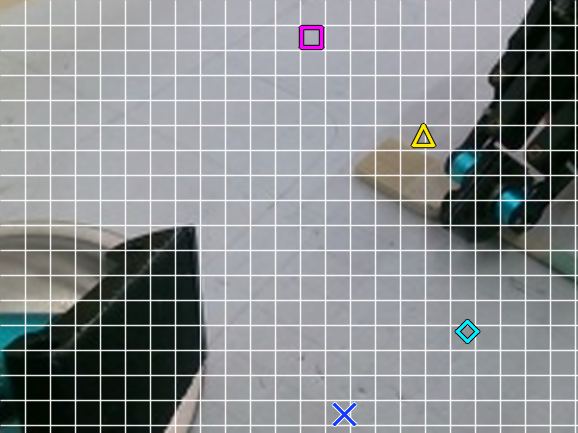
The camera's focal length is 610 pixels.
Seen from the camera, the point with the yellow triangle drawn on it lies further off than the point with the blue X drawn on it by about 0.106 metres.
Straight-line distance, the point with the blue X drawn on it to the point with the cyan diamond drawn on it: 0.060 metres.
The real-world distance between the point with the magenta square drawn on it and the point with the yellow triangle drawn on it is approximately 0.110 metres.
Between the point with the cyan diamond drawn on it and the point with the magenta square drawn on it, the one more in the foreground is the point with the cyan diamond drawn on it.
